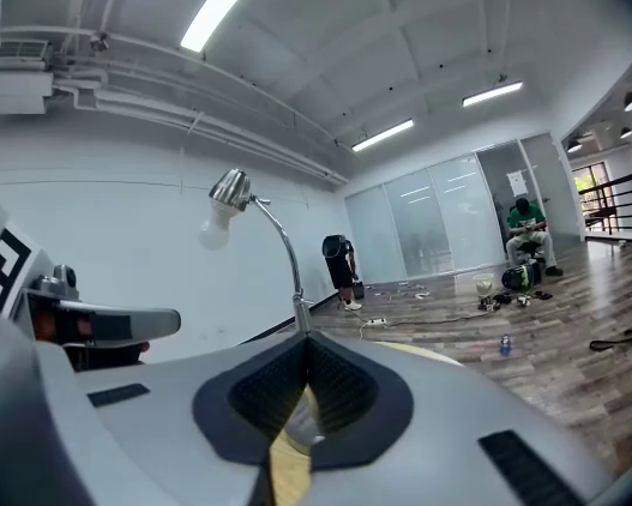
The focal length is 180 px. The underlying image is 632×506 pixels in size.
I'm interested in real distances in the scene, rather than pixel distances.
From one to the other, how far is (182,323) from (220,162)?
2.345 metres

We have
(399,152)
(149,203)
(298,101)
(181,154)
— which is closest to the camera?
(149,203)

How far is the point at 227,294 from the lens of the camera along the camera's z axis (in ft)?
7.312

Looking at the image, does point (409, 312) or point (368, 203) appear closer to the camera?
point (409, 312)

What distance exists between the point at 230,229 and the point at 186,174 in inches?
39.26

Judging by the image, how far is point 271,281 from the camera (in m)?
2.848

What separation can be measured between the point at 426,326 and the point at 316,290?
2.238m

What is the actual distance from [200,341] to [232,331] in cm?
43.1

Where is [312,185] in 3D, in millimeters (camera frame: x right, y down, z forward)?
(-81, -1684, 4298)

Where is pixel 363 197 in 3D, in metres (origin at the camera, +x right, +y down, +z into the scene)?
(1.300, -1.488, 4.649)

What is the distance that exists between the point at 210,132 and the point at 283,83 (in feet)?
5.374

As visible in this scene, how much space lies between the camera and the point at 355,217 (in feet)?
15.976

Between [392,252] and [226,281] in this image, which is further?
[392,252]

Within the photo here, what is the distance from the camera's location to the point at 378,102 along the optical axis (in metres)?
2.974

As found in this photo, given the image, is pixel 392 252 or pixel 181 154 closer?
pixel 181 154

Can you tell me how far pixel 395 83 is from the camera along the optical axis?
257.2 cm

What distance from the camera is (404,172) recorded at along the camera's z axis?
3.939 m

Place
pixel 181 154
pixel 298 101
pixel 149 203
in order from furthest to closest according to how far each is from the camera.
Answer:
pixel 298 101, pixel 181 154, pixel 149 203

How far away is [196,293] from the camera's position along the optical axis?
1907 mm

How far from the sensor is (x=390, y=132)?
288.1cm

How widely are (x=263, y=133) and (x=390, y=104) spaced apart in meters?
2.623

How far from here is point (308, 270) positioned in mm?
3617

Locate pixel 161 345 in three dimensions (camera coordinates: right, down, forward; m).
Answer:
(-1.660, 1.044, 1.473)
